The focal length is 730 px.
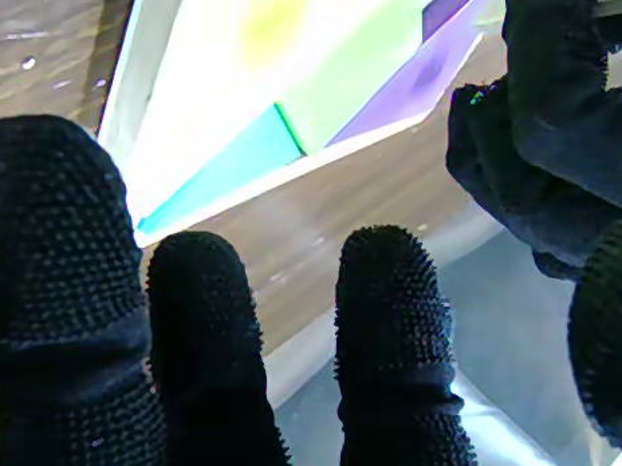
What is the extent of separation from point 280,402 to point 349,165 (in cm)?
24.1

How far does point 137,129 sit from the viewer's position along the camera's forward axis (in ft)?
0.520

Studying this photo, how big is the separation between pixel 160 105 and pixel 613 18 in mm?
112

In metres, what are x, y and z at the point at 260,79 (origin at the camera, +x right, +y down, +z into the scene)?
(-0.013, -0.037, 0.182)

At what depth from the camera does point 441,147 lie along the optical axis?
0.405 metres

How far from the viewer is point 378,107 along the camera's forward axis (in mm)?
257

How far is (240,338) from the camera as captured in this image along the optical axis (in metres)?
0.115

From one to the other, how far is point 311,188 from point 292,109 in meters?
0.094

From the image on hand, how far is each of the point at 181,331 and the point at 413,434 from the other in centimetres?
3.8

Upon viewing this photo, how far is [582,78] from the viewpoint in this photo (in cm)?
16.8

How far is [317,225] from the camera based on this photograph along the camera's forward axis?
13.56 inches

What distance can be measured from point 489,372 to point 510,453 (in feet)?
0.206

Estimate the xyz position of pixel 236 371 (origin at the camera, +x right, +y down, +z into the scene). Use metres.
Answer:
(-0.012, 0.022, 0.112)

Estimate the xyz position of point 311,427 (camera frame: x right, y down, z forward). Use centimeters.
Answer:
(0.0, 13.4, 49.8)

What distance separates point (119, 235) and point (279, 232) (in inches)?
9.30

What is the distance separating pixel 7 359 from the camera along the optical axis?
0.069m

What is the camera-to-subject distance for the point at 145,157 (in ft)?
0.552

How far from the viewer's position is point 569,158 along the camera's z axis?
0.551 feet
